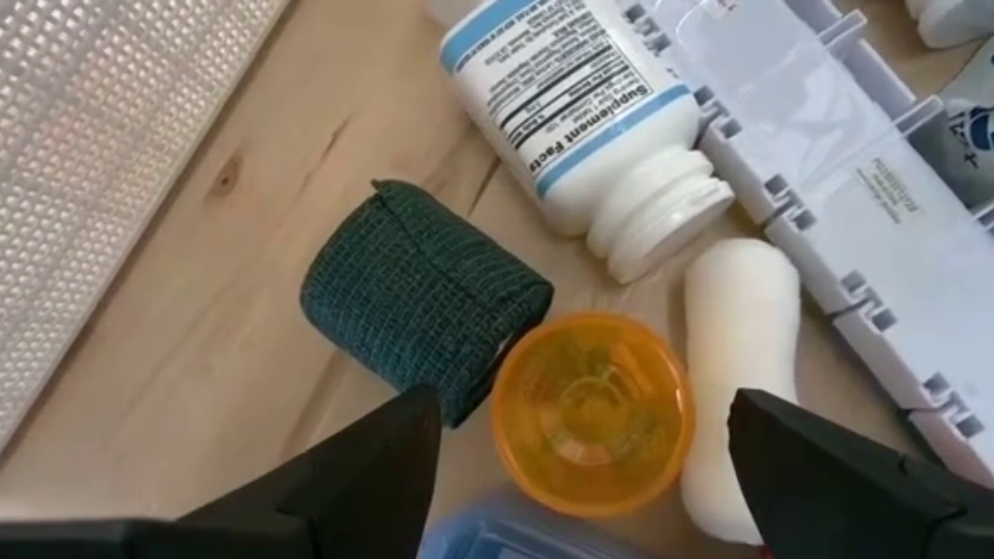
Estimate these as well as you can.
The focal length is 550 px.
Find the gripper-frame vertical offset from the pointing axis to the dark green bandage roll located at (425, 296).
Up by 12 mm

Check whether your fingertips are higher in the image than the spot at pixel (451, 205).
No

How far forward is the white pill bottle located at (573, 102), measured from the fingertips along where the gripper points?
54 mm

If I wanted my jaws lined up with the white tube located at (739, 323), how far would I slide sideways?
Right by 43 mm

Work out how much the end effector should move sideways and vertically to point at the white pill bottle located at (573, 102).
Left by 0 mm, then up by 58 mm

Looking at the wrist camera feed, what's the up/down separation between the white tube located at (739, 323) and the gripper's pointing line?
Up by 4 mm

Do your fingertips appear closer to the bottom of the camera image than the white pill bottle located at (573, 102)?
Yes

